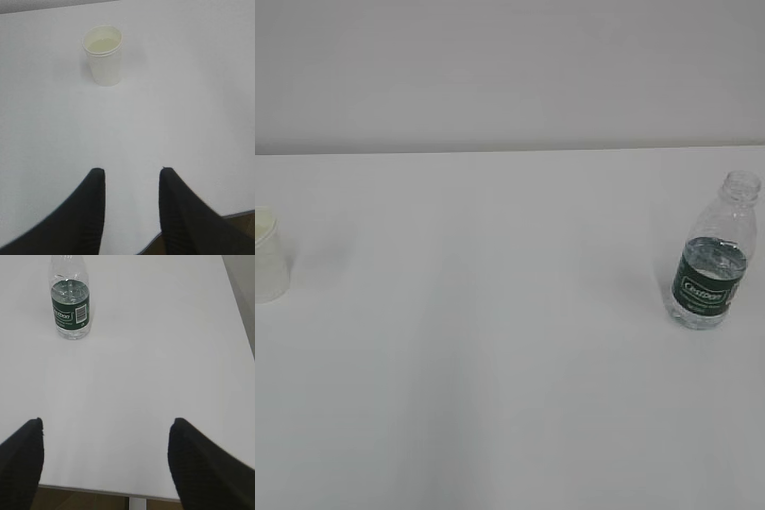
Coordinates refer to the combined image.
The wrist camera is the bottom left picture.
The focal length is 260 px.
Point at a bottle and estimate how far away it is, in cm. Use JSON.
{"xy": [70, 299], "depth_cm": 38.4}
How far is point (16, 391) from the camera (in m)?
0.388
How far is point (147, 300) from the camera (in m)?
0.521
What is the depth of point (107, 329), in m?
0.472
